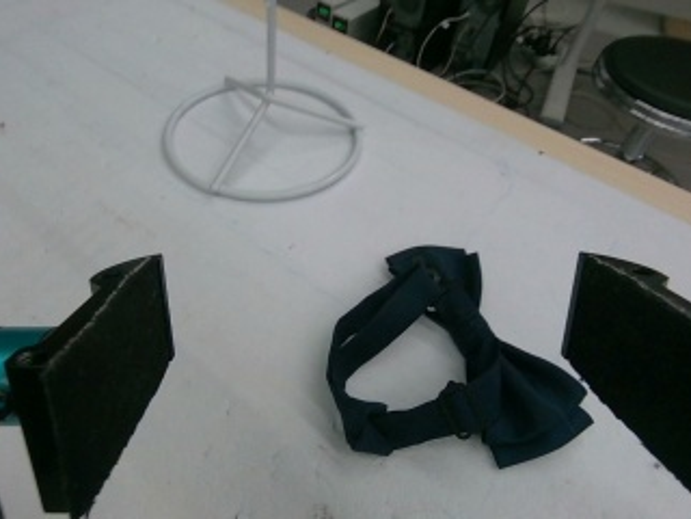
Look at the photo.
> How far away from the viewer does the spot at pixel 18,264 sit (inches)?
9 inches
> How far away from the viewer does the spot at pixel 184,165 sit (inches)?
12 inches
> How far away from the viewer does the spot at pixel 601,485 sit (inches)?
8 inches
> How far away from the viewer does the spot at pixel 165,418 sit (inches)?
8 inches
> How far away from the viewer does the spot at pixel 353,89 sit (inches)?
15 inches
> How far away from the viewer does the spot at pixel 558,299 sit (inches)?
11 inches
